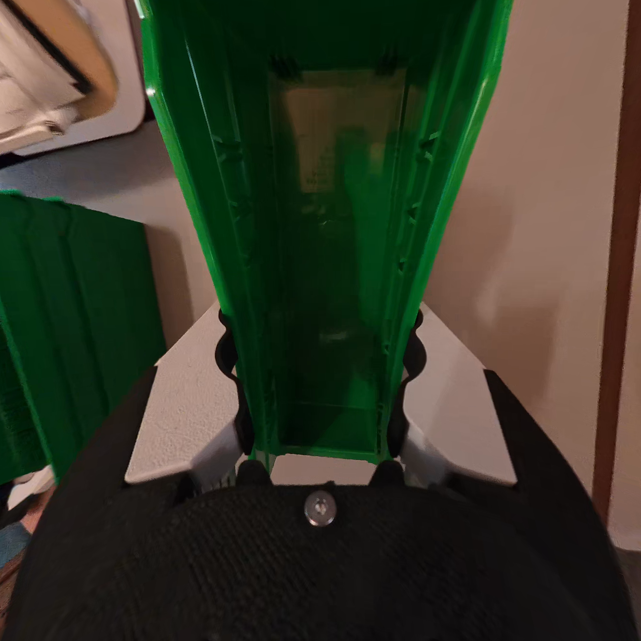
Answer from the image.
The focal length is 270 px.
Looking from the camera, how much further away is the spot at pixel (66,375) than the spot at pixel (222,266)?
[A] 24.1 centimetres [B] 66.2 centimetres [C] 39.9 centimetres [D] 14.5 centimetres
D
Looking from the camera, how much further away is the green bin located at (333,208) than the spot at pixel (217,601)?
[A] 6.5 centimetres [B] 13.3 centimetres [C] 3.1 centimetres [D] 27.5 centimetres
B
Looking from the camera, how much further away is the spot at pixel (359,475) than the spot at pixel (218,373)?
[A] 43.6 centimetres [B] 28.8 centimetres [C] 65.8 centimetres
B
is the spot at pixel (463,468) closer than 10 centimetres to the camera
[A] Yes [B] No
A
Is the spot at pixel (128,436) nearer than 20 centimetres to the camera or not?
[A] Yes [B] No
A
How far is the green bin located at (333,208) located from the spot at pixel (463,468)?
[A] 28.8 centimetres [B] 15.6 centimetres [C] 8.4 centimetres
B
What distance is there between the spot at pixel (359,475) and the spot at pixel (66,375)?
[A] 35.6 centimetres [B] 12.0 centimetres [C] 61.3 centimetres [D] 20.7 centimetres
A
